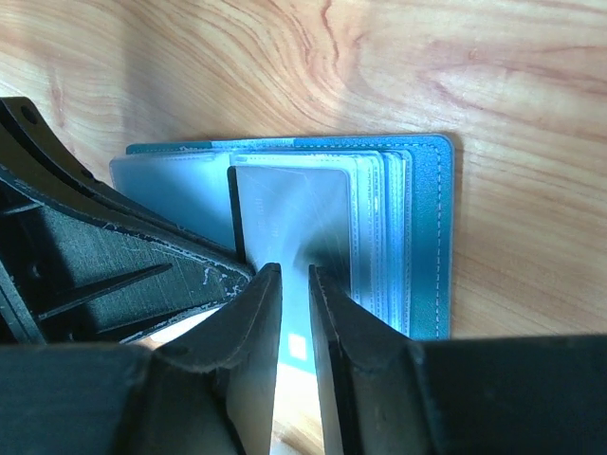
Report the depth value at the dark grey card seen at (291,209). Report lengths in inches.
6.0 inches
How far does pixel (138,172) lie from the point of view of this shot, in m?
0.195 metres
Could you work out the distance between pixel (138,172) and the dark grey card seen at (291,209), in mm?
89 millimetres
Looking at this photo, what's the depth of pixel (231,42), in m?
0.162 metres
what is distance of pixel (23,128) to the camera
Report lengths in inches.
5.9 inches
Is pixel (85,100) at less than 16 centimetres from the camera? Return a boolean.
false
